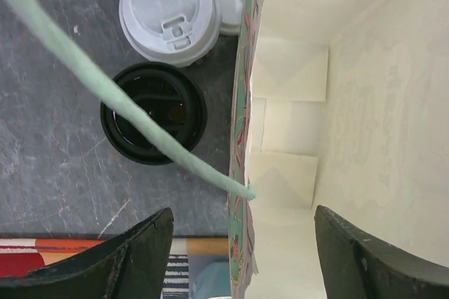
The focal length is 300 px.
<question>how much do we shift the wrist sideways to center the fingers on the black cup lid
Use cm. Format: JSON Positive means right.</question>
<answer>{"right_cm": -5.9}</answer>
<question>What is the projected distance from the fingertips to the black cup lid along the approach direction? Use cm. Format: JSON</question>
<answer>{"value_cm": 12.7}</answer>
